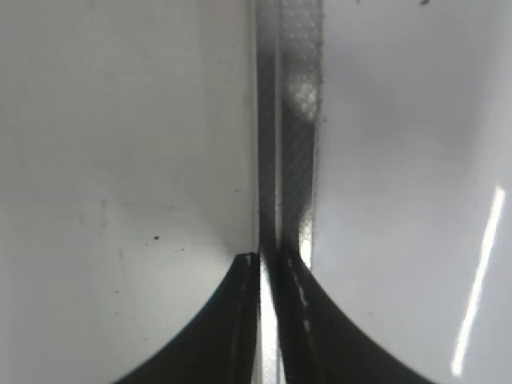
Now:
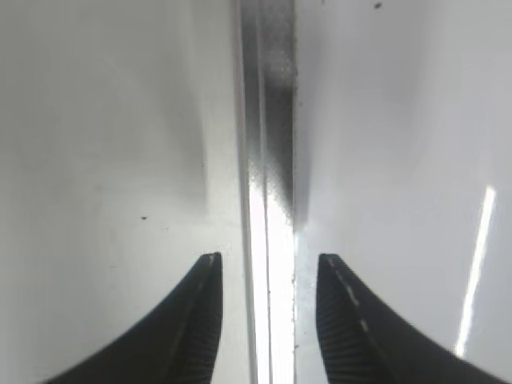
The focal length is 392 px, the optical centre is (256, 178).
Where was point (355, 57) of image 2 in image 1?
[416, 43]
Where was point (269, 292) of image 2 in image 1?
hidden
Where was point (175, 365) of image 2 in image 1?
on the gripper
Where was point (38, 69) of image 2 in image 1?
[9, 53]
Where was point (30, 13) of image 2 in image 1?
out of view
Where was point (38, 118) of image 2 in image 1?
[11, 116]
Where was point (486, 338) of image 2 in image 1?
out of view
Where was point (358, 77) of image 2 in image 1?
[417, 69]
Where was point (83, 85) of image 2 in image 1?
[67, 75]
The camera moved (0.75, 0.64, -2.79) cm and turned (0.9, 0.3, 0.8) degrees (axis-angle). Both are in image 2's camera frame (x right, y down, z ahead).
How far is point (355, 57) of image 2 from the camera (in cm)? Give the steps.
In image 1: (416, 43)
Lens distortion: small
With the camera's turn undone = (416, 43) rotated by (-0.9, -0.3, -0.8) degrees = (411, 48)
Parallax in x = 411 - 355 = 56 px
Pixels from centre = 411 - 256 = 155 px
Depth = (focal length × move right - pixels from centre × move ahead) / parallax = (392 × 0.75 - 155 × (-2.79)) / 56 = (294 - (-432.45)) / 56 = 726.45 / 56 = 13.0 cm
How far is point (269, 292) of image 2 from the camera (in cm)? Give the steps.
In image 1: hidden, so can't triangulate
Depth ≈ 16.3 cm
